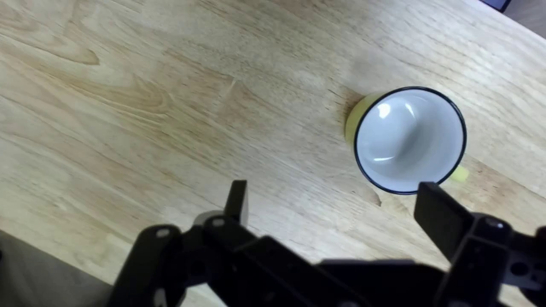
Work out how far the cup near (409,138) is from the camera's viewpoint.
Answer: Approximately 35.2 centimetres.
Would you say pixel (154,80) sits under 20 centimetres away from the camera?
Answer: No.
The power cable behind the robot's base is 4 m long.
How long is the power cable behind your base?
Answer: The power cable behind my base is 4 m long.
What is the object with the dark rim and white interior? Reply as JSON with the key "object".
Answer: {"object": "cup"}
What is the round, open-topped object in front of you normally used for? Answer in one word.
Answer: Drinking
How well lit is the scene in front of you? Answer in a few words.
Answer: Brightly and fairly evenly lit
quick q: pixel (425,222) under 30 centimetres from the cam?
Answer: Yes.
